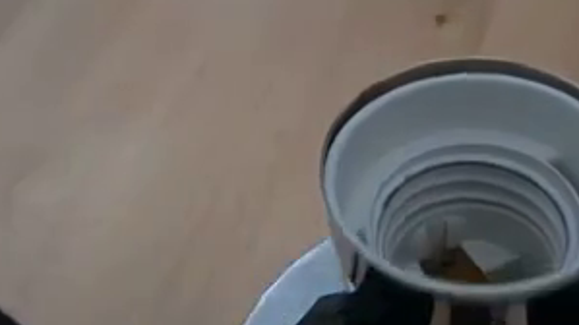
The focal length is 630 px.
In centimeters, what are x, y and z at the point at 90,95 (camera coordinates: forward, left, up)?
(23.2, 6.6, 2.2)

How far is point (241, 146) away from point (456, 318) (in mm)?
134

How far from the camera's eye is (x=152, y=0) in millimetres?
250

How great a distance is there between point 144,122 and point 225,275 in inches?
2.58

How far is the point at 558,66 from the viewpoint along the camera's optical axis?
18.5 centimetres

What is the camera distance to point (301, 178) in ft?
0.624

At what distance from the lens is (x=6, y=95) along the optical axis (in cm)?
24.2

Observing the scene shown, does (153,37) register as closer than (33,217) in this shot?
No

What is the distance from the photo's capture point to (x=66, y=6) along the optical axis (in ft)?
0.853

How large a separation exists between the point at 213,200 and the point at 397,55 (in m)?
0.075

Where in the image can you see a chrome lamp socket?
[477, 182]

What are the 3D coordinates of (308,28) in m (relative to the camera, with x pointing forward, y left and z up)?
(0.222, -0.008, 0.046)

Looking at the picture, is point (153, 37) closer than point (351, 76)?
No

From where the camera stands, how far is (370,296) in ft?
0.273

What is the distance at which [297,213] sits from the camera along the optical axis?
0.184 m

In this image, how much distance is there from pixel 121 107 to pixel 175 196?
0.143 feet

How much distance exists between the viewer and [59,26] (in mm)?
255

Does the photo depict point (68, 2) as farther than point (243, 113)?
Yes
